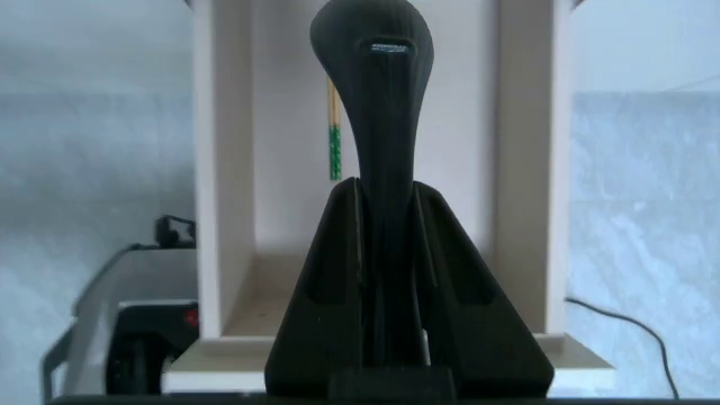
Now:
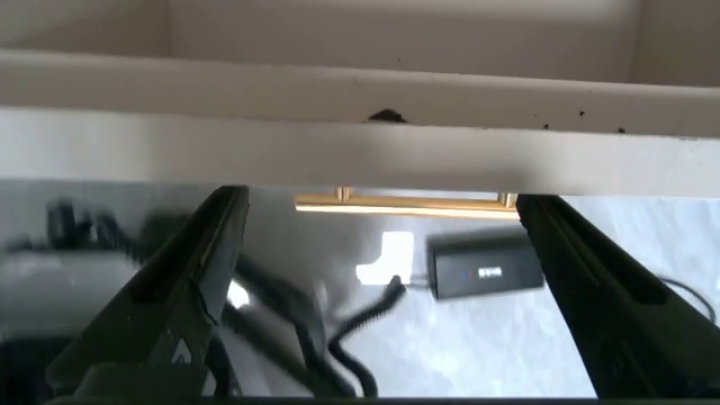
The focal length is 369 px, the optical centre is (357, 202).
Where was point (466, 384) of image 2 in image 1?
out of view
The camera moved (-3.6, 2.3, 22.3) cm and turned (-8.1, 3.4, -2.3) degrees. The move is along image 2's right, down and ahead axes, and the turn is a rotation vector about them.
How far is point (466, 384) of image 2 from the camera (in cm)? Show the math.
In image 1: out of view, so can't triangulate
Depth ≈ 80.6 cm
